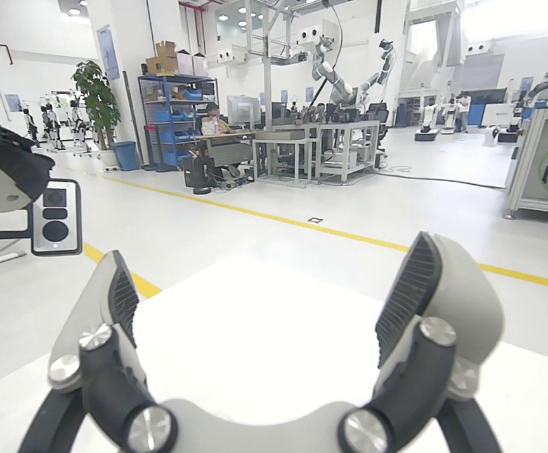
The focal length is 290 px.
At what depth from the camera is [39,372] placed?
0.359m

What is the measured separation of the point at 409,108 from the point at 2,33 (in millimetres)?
7768

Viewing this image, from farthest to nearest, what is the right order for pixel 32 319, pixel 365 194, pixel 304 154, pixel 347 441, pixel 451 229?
1. pixel 304 154
2. pixel 365 194
3. pixel 451 229
4. pixel 32 319
5. pixel 347 441

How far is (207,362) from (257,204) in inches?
114.67

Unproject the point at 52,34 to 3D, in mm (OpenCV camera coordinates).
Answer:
(-4331, -3733, 5387)

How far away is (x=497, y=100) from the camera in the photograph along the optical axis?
5153mm

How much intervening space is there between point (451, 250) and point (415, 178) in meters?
4.234

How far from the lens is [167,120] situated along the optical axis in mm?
4649

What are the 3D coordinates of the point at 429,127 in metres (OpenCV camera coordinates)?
(3.040, -1.936, 5.748)

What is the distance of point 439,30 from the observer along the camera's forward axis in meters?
5.048

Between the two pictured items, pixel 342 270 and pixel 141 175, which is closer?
pixel 342 270

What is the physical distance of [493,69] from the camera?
16.743ft

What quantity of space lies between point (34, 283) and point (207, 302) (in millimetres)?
1944

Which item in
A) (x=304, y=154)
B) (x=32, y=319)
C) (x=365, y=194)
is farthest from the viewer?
(x=304, y=154)

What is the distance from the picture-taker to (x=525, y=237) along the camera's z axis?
216.0cm

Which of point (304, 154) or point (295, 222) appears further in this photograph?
point (304, 154)

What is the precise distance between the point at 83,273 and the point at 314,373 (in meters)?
2.076

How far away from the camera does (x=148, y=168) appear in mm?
5055

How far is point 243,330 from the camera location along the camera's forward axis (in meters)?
0.434

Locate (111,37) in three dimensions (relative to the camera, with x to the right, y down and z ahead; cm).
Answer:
(-234.4, -270.4, 399.1)

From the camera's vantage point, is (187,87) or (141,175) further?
(141,175)

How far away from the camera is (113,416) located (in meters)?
0.060

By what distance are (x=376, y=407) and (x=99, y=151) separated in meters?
6.113
